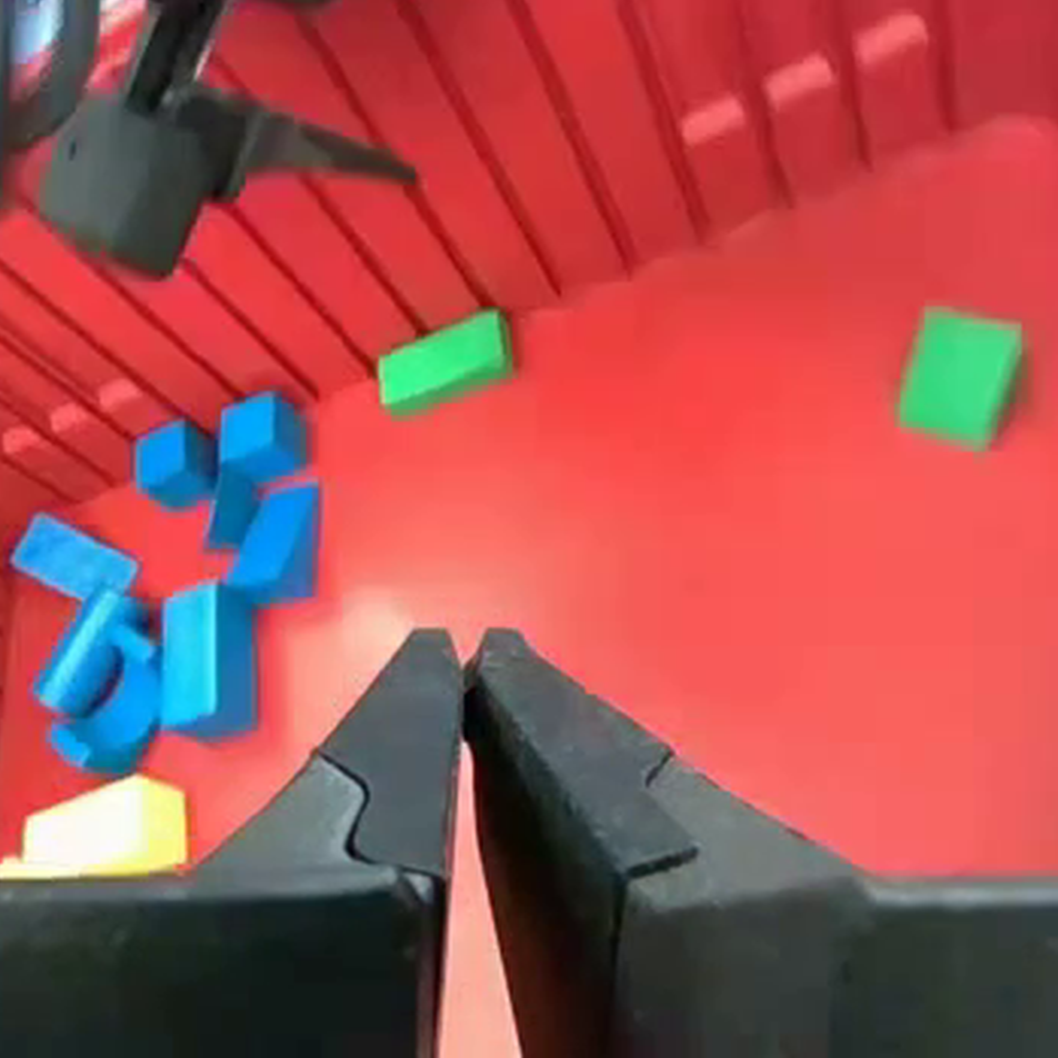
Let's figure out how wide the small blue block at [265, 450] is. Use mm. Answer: about 34 millimeters
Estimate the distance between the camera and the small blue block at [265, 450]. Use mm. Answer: about 372 millimeters
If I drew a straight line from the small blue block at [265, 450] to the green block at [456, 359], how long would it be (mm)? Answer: about 79 millimeters
